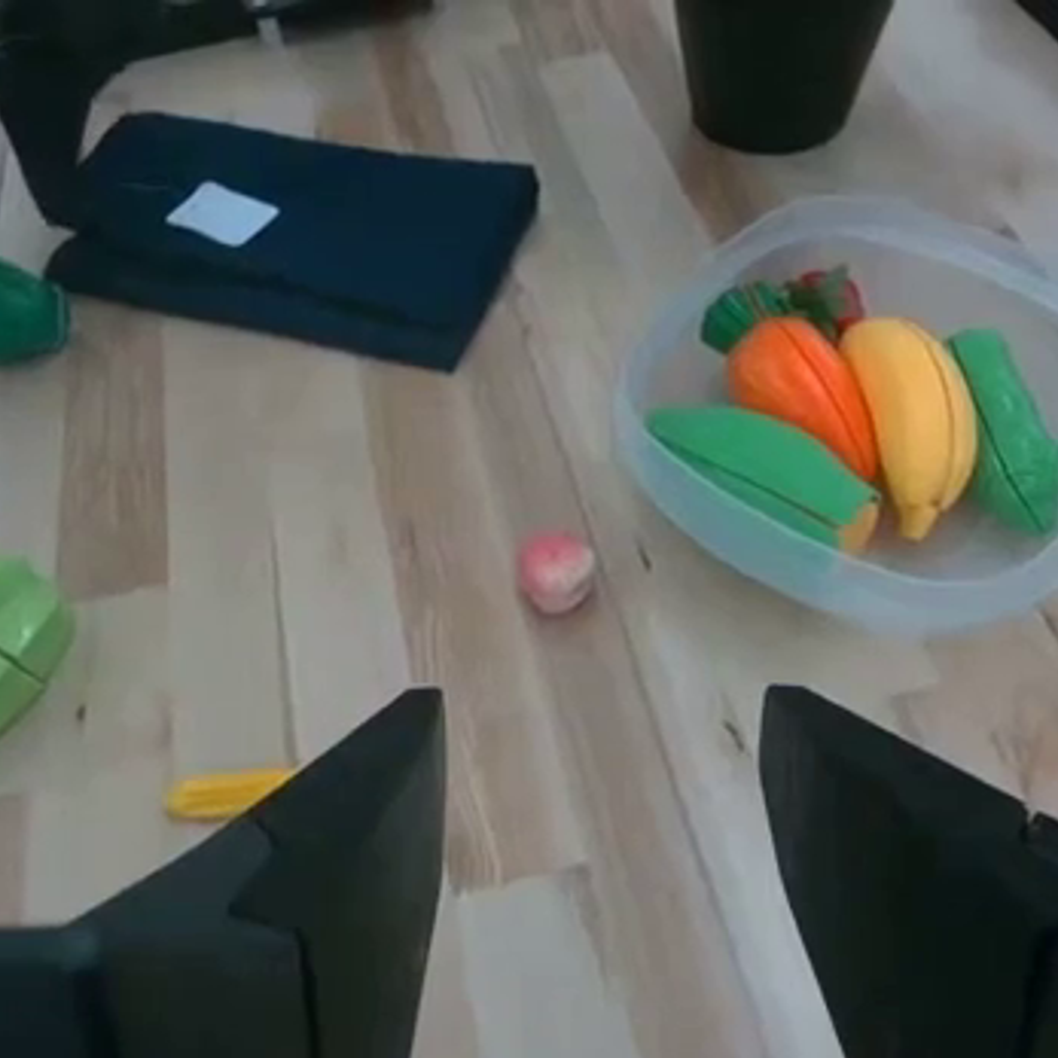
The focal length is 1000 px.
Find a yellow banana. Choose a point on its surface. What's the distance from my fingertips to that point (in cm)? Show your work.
Where the fingertips would meet: at (611, 725), depth ≈ 10.9 cm
Yellow banana: at (897, 361), depth ≈ 36.1 cm
Forward = object depth − fingertip depth = 36.1 − 10.9 = 25.2 cm
Right of the fingertips ≈ 12.9 cm
Down from the fingertips ≈ -9.0 cm
Total distance = √(forward² + right² + down²) = √(25.2² + 12.9² + (-9.0)²) = 29.7 cm
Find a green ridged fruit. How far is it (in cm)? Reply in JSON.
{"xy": [1019, 455], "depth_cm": 34.3}
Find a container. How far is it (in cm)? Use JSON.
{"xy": [946, 275], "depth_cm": 39.4}
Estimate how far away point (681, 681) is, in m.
0.345
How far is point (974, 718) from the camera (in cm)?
32.7
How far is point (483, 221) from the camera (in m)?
0.470
